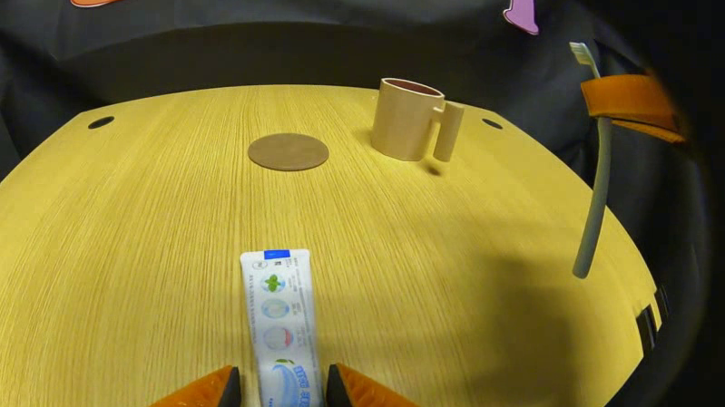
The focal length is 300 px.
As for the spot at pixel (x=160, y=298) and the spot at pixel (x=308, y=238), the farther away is the spot at pixel (x=308, y=238).
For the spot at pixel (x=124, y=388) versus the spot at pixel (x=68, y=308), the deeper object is the spot at pixel (x=68, y=308).
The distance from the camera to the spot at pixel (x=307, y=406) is 10.1 cm.
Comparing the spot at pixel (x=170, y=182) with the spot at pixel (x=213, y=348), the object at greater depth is the spot at pixel (x=170, y=182).
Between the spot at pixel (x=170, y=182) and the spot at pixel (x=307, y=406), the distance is 25.1 cm.
